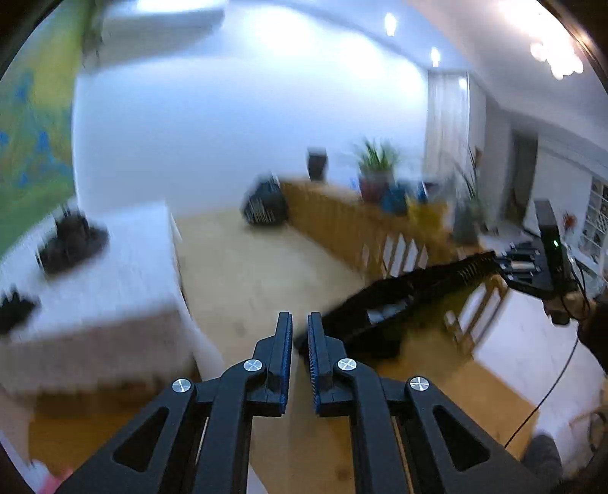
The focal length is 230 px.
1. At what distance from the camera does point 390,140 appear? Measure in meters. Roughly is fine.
2.25 meters.
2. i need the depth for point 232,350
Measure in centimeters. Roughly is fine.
56 centimeters.
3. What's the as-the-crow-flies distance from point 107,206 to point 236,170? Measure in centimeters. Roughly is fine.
99 centimeters.
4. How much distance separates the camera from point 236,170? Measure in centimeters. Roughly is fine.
158 centimeters.
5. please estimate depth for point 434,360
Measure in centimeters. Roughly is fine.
51 centimeters.
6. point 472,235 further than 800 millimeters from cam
No.
